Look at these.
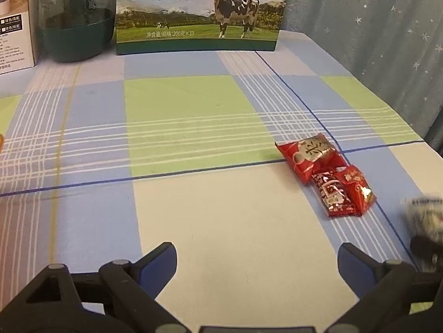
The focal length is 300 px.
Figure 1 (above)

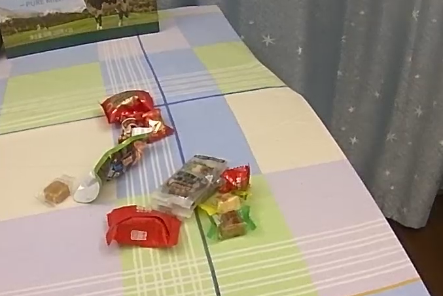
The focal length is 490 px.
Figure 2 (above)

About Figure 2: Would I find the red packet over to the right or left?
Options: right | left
left
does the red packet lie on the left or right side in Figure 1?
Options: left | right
right
